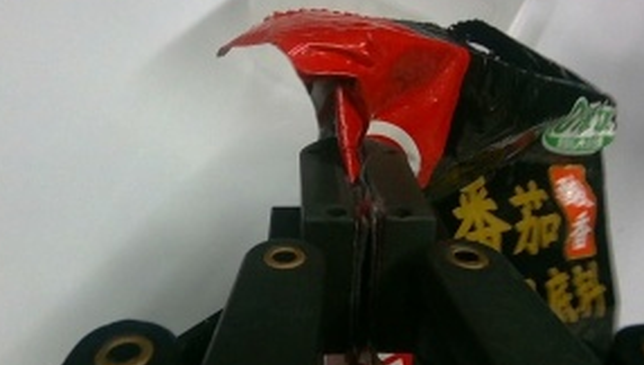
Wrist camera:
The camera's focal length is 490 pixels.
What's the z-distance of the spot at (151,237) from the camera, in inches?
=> 9.5
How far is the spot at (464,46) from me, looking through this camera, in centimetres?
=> 10.0
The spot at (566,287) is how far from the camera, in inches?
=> 4.3
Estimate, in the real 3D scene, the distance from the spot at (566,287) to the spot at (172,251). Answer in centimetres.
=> 18.1
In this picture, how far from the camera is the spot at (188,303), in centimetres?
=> 22.6
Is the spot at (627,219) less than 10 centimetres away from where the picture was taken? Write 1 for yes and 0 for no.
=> 0
